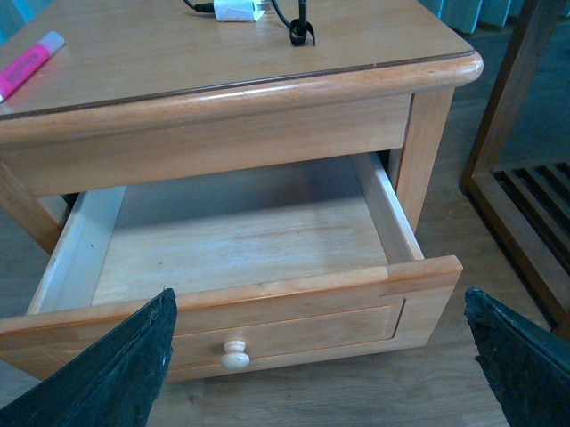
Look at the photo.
(1) Find the left/right offset of the drawer near (294, 303) relative to the tips of the gripper. [cm] Tell me briefly.
Solution: Looks like 0.2 centimeters to the left.
(2) How much reach is still needed along the approach axis to get level with the drawer near (294, 303) in cm? Tell me briefly.
Solution: Around 12.6 centimeters forward.
(3) In the camera's picture, would you move the gripper up or down to point at the drawer near (294, 303)? Tell me briefly.
Solution: Down from the camera's view.
